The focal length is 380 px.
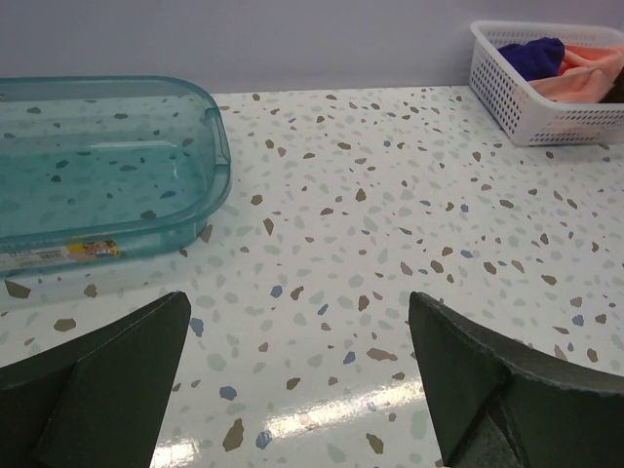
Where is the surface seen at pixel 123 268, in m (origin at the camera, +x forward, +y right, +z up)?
(0.405, -0.209, -0.034)

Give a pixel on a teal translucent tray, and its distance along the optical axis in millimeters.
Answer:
(97,166), 487 millimeters

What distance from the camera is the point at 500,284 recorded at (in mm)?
460

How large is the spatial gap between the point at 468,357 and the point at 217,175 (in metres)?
0.35

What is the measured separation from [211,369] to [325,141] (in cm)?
36.6

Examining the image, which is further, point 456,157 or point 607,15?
point 607,15

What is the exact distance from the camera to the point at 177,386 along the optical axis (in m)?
0.34

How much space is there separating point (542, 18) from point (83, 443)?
0.91m

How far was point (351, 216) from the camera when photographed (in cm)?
49.3

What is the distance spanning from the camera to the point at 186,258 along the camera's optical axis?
0.42m

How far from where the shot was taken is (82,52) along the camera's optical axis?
1.806 feet

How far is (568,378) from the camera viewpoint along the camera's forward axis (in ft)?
0.22

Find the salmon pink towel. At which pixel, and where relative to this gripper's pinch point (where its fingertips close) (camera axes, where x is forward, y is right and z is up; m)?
(585,73), offset (0.505, 0.473, 0.309)

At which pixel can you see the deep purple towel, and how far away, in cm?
[531, 54], 66.0 cm

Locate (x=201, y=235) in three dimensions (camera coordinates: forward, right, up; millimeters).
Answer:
(445, -137, 2)

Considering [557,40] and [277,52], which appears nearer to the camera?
[277,52]

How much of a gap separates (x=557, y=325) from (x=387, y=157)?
0.32 metres

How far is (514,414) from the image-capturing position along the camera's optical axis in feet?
0.24

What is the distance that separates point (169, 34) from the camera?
56.2cm
